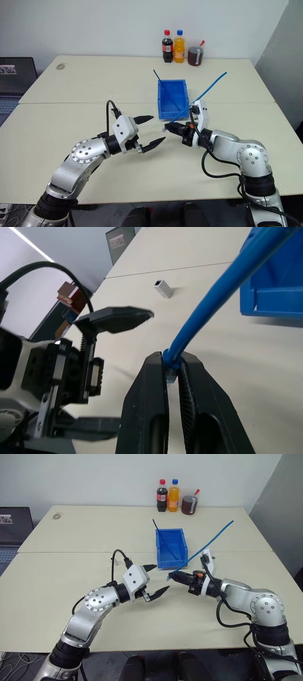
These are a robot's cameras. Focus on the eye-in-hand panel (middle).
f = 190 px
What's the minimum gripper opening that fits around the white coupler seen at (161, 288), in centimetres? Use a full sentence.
Width-wise, the white coupler seen at (161, 288) comes in at 2.2 centimetres.

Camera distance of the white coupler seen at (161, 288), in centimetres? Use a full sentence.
The camera is separated from the white coupler seen at (161, 288) by 33.1 centimetres.

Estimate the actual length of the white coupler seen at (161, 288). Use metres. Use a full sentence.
Physically, the white coupler seen at (161, 288) is about 0.039 metres in length.

